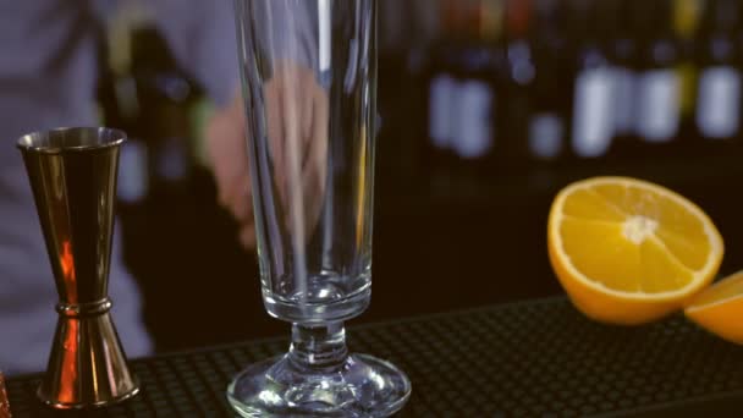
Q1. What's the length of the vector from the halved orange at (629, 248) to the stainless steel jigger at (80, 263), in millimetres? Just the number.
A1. 241

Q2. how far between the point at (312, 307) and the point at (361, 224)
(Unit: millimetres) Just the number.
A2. 37

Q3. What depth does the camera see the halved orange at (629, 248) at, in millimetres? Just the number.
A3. 639

